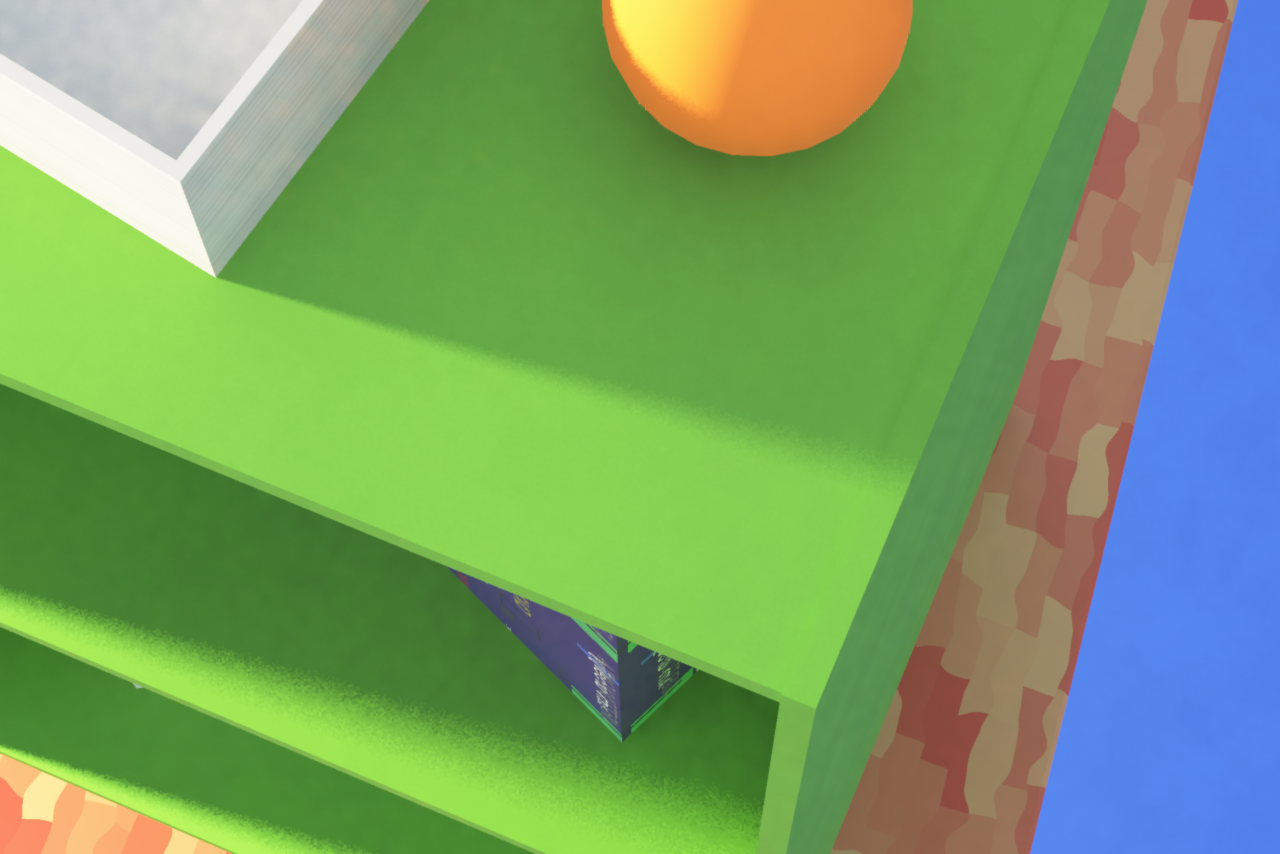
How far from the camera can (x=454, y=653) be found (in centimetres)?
79.4

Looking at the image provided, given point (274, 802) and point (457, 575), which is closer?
point (457, 575)

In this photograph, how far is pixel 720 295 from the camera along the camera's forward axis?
1.806 ft

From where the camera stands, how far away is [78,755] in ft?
3.445

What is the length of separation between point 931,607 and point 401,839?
0.747ft

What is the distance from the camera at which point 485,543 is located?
532mm

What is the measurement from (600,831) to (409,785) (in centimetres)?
5.7

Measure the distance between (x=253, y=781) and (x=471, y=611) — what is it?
0.916 ft

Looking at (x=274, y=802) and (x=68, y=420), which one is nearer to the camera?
(x=68, y=420)

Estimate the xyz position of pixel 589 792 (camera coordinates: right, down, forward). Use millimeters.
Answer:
(-15, 105, 779)

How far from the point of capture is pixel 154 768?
104.8cm

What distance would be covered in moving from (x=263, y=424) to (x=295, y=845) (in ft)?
1.719

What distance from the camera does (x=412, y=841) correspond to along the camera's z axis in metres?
1.037

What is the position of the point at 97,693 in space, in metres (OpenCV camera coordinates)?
(-0.212, 0.104, 1.059)

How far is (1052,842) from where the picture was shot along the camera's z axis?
1782 millimetres

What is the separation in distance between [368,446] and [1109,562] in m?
1.367

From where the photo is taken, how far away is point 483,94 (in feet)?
1.861

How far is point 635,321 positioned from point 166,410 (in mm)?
96

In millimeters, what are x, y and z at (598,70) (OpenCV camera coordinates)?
(-9, -75, 569)

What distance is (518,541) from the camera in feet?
1.746
